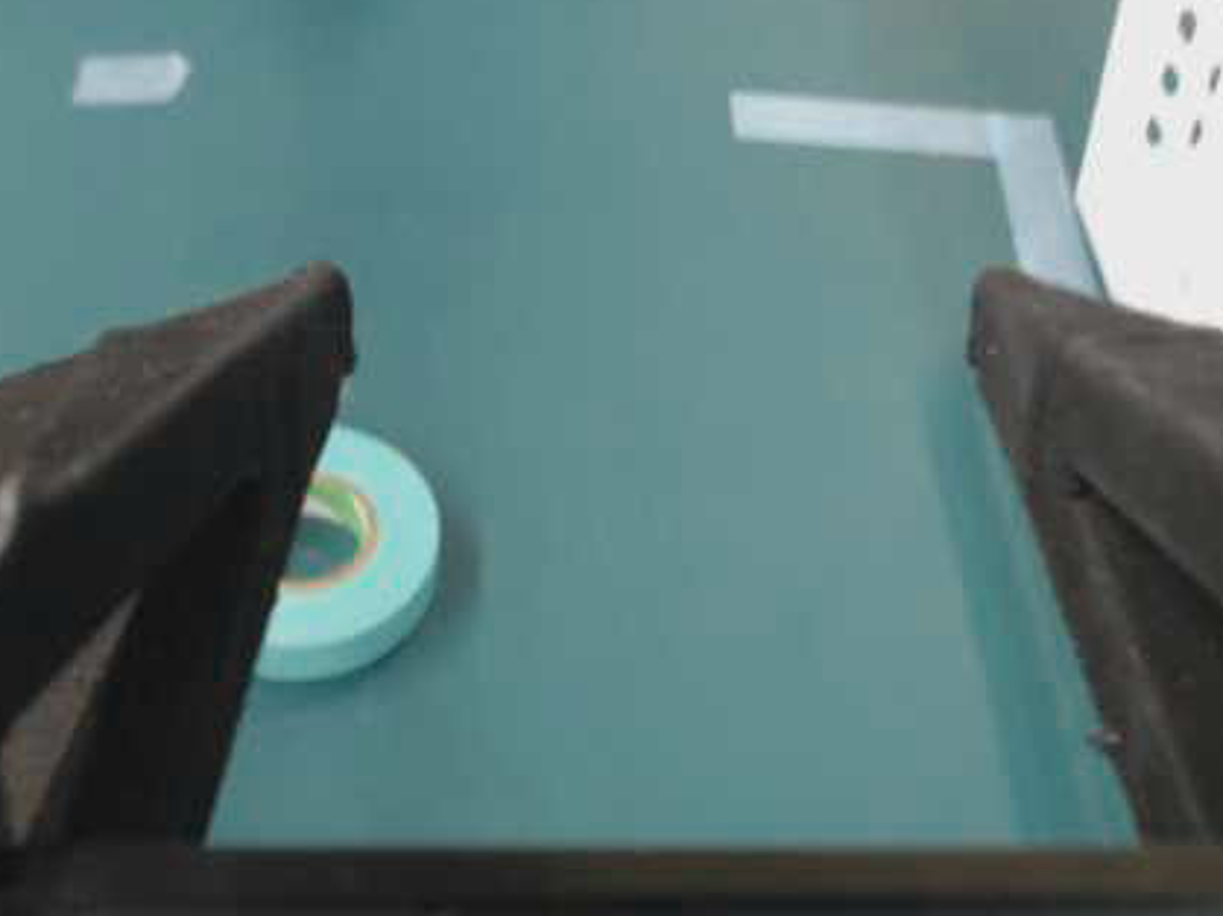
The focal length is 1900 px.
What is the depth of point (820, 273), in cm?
45.5
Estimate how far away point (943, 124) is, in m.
0.501
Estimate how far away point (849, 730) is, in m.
0.365
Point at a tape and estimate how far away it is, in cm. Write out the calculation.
Position in the image: (346, 616)
Edge pixels: (330, 676), (397, 452)
Apparent size = sqrt((397 - 330)^2 + (676 - 452)^2) = 234 px
True size ≈ 4.8 cm
Depth = focal length * true size / apparent size = 1900 * 4.8 / 234 = 39.0 cm
